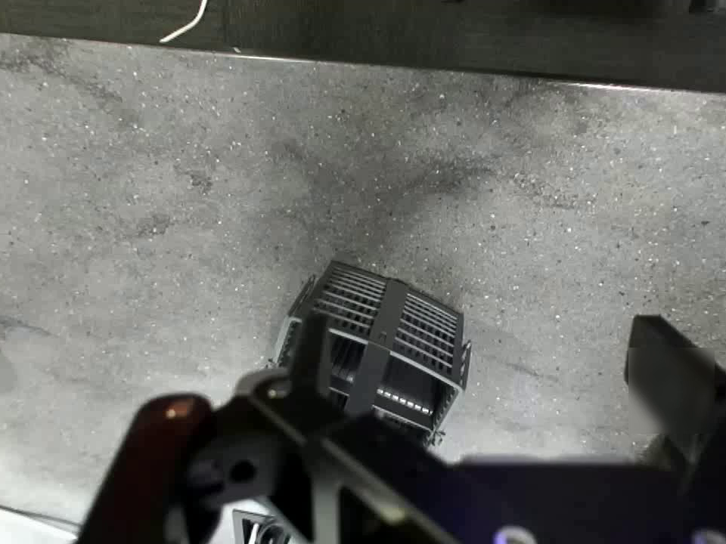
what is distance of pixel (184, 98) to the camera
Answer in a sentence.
The camera sees pixel (184, 98) at a depth of 49.7 centimetres.
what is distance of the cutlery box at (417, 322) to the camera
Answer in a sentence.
The camera sees the cutlery box at (417, 322) at a depth of 49.1 centimetres.
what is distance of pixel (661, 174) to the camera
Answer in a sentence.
The camera sees pixel (661, 174) at a depth of 44.9 centimetres.
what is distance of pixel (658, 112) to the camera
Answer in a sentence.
The camera sees pixel (658, 112) at a depth of 42.9 centimetres.
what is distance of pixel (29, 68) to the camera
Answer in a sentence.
The camera sees pixel (29, 68) at a depth of 51.4 centimetres.
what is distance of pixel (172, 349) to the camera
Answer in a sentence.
The camera sees pixel (172, 349) at a depth of 63.4 centimetres.
